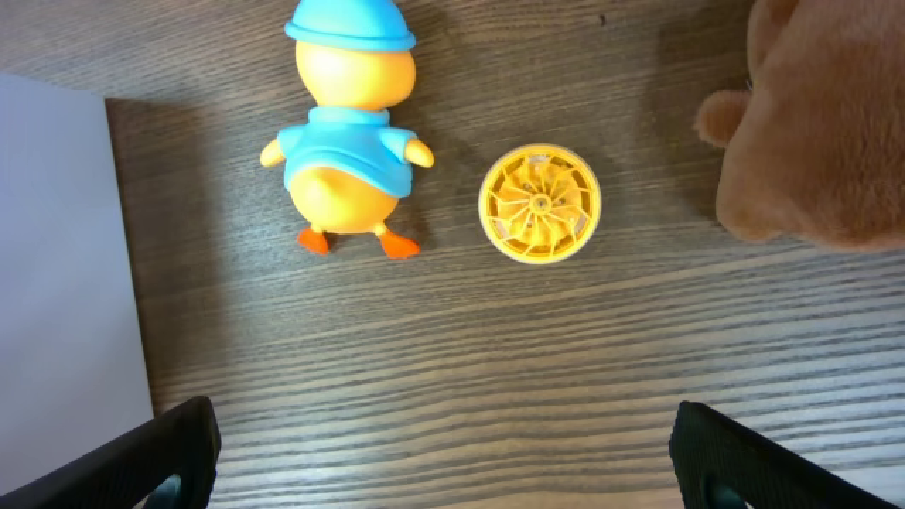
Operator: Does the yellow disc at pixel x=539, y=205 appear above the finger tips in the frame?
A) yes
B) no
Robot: A
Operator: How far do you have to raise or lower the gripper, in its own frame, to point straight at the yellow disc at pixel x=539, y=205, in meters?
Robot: 0.009 meters up
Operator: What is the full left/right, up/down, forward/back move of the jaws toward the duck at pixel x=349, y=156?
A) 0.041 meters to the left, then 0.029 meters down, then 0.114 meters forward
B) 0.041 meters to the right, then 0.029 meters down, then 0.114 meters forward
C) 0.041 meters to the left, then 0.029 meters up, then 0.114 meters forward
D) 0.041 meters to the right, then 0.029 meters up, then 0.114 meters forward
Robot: C
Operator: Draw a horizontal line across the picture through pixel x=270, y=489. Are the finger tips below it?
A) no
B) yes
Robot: A
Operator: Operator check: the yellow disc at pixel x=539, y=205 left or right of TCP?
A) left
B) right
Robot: B
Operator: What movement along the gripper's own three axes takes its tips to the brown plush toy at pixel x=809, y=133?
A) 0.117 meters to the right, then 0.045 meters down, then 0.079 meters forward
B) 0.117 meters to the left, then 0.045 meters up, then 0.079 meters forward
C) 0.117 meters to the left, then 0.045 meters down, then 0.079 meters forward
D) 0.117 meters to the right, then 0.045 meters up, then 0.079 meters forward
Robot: D
